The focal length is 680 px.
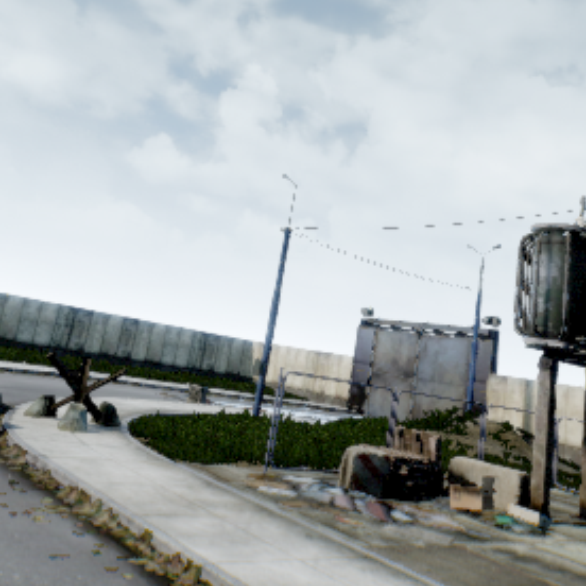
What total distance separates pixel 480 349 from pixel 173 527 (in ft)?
110

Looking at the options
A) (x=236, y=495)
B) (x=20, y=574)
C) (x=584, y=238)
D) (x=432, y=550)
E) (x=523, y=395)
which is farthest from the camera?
(x=523, y=395)

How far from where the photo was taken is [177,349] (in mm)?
53952

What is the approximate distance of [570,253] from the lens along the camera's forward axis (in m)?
16.0

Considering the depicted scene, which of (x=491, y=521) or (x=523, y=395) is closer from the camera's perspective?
(x=491, y=521)

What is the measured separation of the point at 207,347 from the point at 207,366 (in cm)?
146

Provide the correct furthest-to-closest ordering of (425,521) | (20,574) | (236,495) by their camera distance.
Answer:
1. (425,521)
2. (236,495)
3. (20,574)

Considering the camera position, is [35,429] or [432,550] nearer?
[432,550]

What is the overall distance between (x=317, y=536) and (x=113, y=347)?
137 feet

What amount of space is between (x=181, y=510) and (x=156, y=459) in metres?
4.14

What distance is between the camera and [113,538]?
31.9ft

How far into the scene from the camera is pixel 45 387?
27907 mm

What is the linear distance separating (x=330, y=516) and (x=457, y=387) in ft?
102

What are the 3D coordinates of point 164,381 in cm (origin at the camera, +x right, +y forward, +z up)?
(-775, 4291, -493)

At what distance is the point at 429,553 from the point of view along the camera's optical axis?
11.2 meters

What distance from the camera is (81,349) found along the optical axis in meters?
49.2

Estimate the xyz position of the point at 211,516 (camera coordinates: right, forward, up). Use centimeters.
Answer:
(-121, 1095, -319)

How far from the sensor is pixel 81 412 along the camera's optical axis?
1690cm

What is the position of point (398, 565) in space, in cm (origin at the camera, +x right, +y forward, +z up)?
(143, 1015, -357)

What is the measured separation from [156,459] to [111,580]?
22.5 ft

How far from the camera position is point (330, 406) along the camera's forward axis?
155 feet

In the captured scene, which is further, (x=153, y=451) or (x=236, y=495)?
(x=153, y=451)

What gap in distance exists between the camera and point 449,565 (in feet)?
35.1
